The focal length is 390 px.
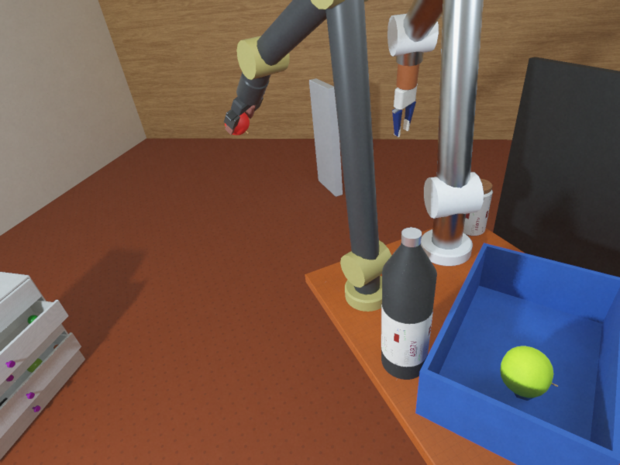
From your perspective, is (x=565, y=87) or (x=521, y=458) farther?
(x=565, y=87)

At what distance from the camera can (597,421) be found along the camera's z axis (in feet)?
2.01

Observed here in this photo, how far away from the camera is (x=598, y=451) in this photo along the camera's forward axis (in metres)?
0.50

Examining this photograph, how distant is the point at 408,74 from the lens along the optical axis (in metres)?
1.10

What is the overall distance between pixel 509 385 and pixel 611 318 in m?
0.28

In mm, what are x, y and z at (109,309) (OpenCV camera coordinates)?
(-1159, 446, 2254)

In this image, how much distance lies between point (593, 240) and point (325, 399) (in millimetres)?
1171

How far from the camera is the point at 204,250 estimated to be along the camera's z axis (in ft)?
8.66

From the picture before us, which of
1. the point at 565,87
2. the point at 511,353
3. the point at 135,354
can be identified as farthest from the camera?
the point at 135,354

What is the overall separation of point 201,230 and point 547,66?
93.89 inches

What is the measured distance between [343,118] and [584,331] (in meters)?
0.65

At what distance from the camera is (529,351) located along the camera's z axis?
2.080ft

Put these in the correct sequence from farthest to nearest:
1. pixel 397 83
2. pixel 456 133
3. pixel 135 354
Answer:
pixel 135 354 → pixel 397 83 → pixel 456 133

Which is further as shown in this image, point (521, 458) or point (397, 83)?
point (397, 83)

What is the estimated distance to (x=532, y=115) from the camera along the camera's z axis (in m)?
1.02

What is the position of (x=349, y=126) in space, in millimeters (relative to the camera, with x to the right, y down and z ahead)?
(70, -186, 685)

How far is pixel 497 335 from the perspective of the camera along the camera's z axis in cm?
80.1

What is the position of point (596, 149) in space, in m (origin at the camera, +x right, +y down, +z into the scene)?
(0.658, -0.190, 0.895)

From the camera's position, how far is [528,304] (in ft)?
2.82

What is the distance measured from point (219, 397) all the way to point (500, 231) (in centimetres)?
133.2

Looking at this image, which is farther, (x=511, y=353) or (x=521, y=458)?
(x=511, y=353)

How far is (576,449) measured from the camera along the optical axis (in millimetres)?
518

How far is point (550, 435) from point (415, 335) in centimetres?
22.5
